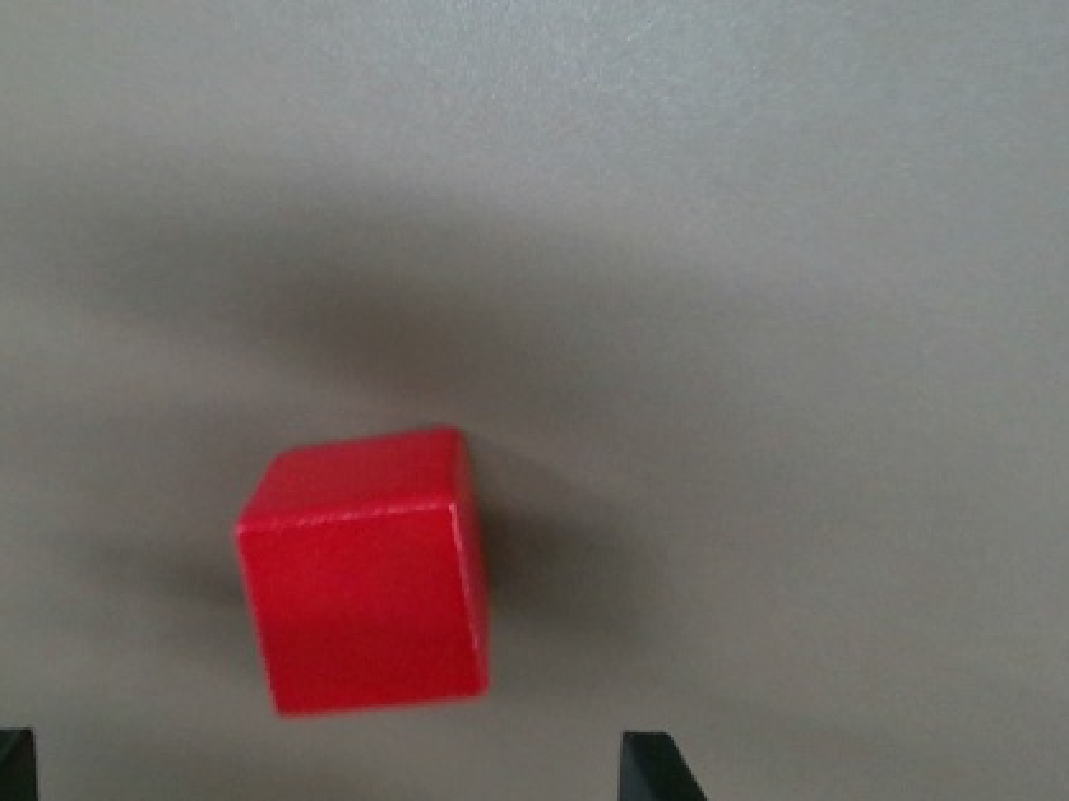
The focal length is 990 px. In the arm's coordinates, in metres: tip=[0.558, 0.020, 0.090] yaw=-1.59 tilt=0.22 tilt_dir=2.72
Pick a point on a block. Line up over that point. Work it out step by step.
Block: pixel (363, 570)
Spot straight below the gripper: (364, 606)
Error right in the picture ≈ 0.000 m
Error up in the picture ≈ 0.008 m
Picture right, in the arm's axes = (cos(yaw), sin(yaw)) = (cos(-1.59), sin(-1.59)) = (-0.019, -1.000)
Picture up, in the arm's axes = (-sin(yaw), cos(yaw)) = (1.000, -0.019)
Move = error right × picture right + error up × picture up = 0.000 × (-0.019, -1.000) + 0.008 × (1.000, -0.019) = (0.008, 0.000) m
New position = tip + move = (0.558, 0.020) + (0.008, 0.000) = (0.566, 0.020) m
Length of the move = √(0.008² + 0.000²) = 0.008 m
Lined up before the move (within 0.02 m)? 0.008 < 0.02, so yes
